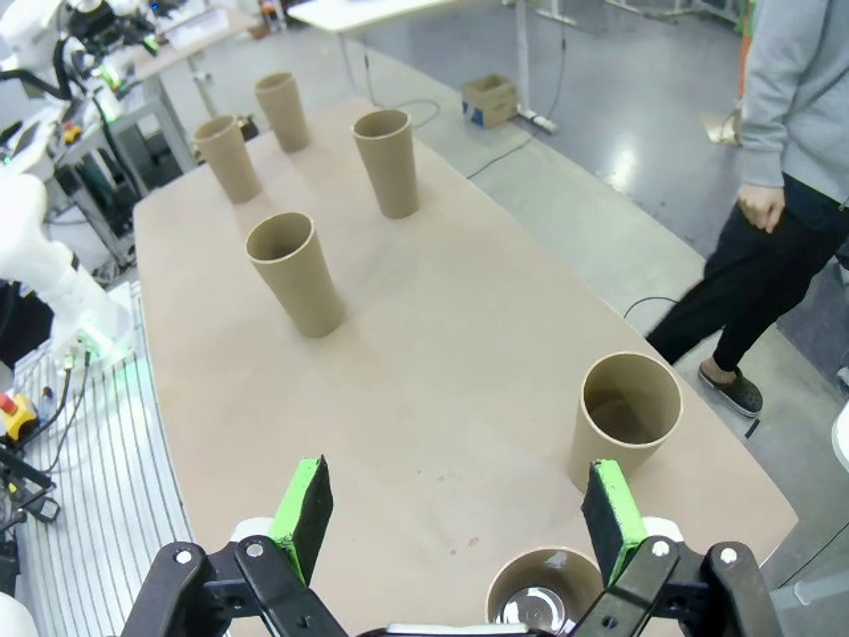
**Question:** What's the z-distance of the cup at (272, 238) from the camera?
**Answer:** 57.0 cm.

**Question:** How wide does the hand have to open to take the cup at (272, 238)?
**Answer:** 7.1 cm.

